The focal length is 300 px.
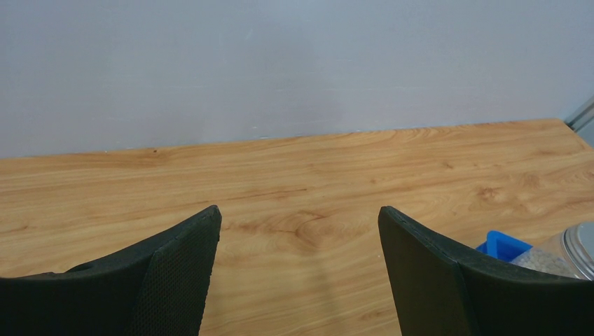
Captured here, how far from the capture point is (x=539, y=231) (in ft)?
1.45

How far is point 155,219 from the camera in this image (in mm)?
327

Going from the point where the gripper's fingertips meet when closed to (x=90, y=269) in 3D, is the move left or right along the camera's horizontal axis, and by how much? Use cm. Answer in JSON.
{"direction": "left", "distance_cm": 4.7}

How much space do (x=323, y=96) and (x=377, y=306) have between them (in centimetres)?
26.7

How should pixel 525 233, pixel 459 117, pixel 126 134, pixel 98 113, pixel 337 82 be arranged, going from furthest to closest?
pixel 459 117 → pixel 525 233 → pixel 337 82 → pixel 126 134 → pixel 98 113

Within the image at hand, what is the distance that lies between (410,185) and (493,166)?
0.615 ft

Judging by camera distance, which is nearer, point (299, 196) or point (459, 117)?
point (299, 196)

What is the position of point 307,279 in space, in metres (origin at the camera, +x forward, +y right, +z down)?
(0.322, 0.005, 0.116)

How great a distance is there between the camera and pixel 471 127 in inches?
22.67

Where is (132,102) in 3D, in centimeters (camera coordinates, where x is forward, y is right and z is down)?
(32.9, -18.7, -7.5)

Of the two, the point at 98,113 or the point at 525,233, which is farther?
the point at 525,233

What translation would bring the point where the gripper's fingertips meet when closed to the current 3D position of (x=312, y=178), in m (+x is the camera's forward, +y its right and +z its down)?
(0.261, 0.015, -0.008)

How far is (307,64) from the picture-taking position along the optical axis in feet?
1.18

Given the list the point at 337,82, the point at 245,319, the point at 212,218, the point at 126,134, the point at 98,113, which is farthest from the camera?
the point at 337,82

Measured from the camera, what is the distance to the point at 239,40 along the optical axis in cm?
31.2

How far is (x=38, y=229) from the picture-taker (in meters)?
0.29

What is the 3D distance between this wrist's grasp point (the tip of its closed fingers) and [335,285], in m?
0.21

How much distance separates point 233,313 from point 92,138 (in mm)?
257

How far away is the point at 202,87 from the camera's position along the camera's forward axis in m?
0.34

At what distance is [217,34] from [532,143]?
2.014 ft

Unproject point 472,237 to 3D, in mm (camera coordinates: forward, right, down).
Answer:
(406, 230, 90)

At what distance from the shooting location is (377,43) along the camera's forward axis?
369 mm

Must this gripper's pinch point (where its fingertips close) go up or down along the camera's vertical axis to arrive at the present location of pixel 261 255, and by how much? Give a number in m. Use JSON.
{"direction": "down", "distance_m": 0.073}

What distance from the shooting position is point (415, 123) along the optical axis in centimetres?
52.4

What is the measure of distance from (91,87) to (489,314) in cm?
36.7

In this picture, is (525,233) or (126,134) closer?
(126,134)
